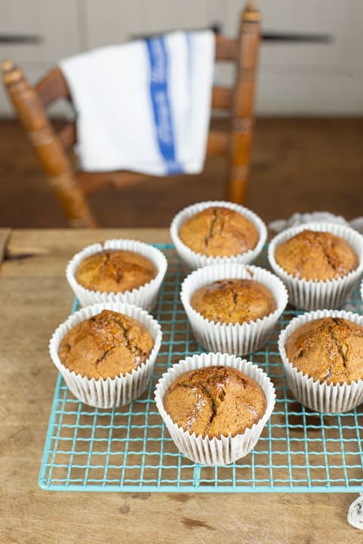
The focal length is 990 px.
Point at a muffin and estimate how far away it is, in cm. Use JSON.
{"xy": [214, 406], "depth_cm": 60.4}
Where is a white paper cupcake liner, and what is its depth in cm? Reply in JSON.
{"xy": [223, 443], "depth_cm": 59.4}
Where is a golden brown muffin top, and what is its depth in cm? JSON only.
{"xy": [215, 401], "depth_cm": 60.5}
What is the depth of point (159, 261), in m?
0.738
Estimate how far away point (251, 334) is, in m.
0.677
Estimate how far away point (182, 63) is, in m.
0.842
